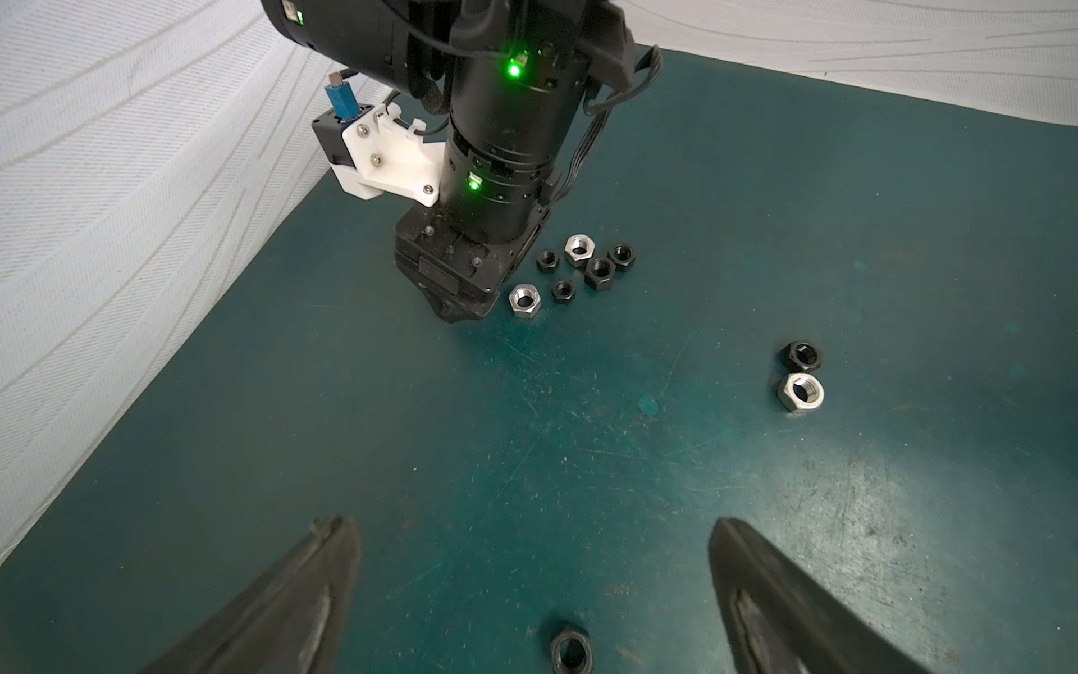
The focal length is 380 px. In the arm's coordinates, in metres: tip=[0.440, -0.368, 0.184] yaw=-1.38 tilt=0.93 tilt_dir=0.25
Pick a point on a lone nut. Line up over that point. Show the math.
Lone nut: pixel (569, 652)
Spot straight below the gripper: (555, 530)
Offset right in the image ≈ 0.007 m
Offset up in the image ≈ -0.060 m
Image right, in the arm's axes = (cos(yaw), sin(yaw)) = (cos(-1.38), sin(-1.38)) = (0.190, -0.982)
Image up, in the arm's axes = (-sin(yaw), cos(yaw)) = (0.982, 0.190)
Move = offset right × image right + offset up × image up = 0.007 × (0.190, -0.982) + (-0.060) × (0.982, 0.190) = (-0.058, -0.018) m
Goal = tip + move = (0.440, -0.368) + (-0.058, -0.018) = (0.382, -0.386) m
Distance to move = √((-0.058)² + (-0.018)²) = 0.061 m
Already lined up (within 0.02 m)? 0.061 ≥ 0.02, so no
